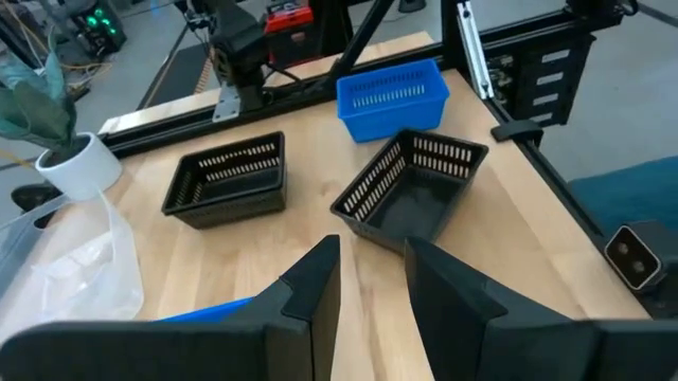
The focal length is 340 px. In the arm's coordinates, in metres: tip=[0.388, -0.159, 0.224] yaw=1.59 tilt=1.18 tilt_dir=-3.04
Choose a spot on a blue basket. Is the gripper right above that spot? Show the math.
Blue basket: pixel (389, 112)
Where the gripper would land: below the image
Gap right in the image ≈ 0.025 m
Gap up in the image ≈ 0.360 m
Image right, in the arm's axes = (cos(yaw), sin(yaw)) = (cos(1.59), sin(1.59)) = (-0.019, 1.000)
Image up, in the arm's axes = (-sin(yaw), cos(yaw)) = (-1.000, -0.019)
Move = gap right * image right + gap up * image up = 0.025 * (-0.019, 1.000) + 0.360 * (-1.000, -0.019) = (-0.360, 0.018) m
Goal = tip + move = (0.388, -0.159) + (-0.360, 0.018) = (0.028, -0.141) m
Length of the move = sqrt((-0.360)^2 + 0.018^2) = 0.360 m
Lined up (within 0.02 m)? 0.360 >= 0.02, so no
